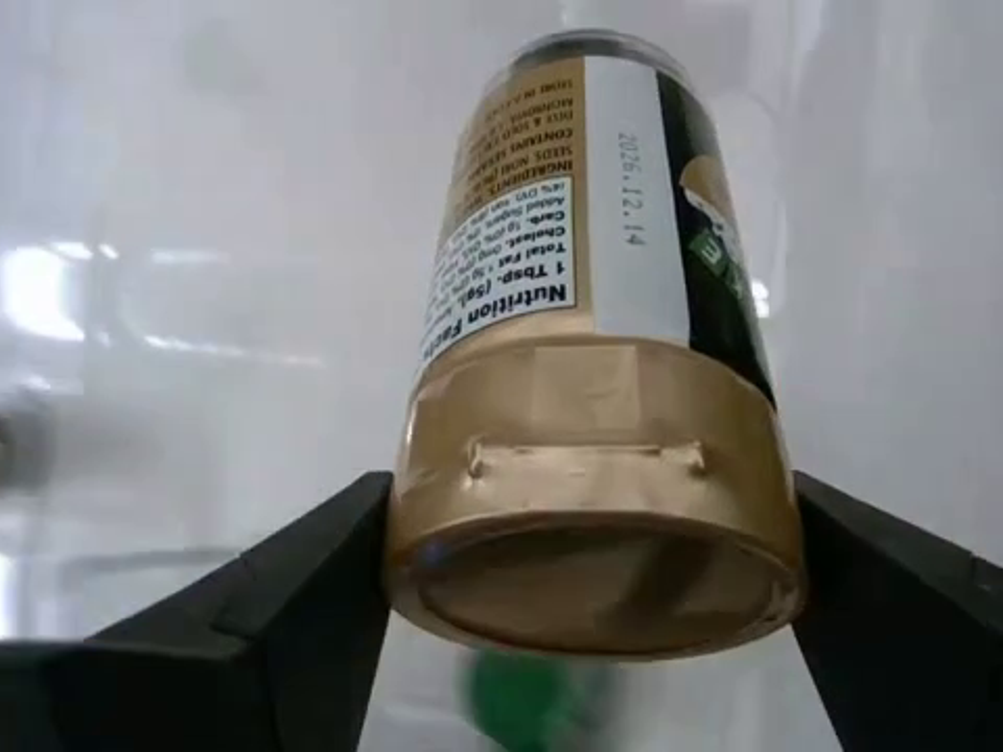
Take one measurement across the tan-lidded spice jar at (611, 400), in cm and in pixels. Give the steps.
Real span ≈ 10.9 cm
Edge pixels: (588, 657), (644, 43)
Span in pixels = √((644 - 588)² + (657 - 43)²) = 617 px
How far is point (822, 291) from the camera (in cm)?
32.3
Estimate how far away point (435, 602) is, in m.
0.097
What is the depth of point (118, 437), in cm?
40.8
